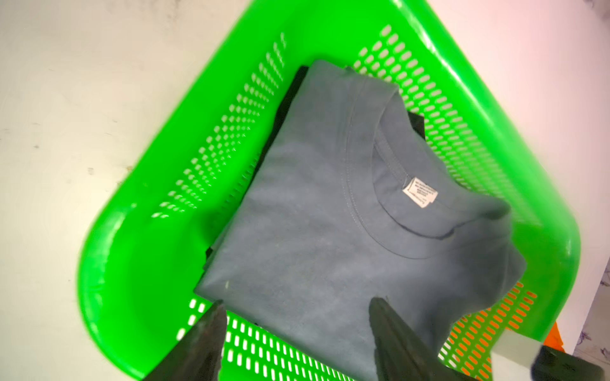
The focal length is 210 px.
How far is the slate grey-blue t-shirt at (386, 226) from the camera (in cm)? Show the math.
Actual size ≈ 19.5 cm
Edge pixels: (318, 359), (428, 147)
Apparent size = √((428 − 318)² + (359 − 147)²) = 239 px
Depth = focal length × actual size ÷ apparent size = 210 × 19.5 ÷ 239 = 17.1 cm
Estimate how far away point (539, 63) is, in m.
0.299
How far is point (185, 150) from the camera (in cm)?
11.3
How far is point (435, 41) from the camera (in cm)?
13.9
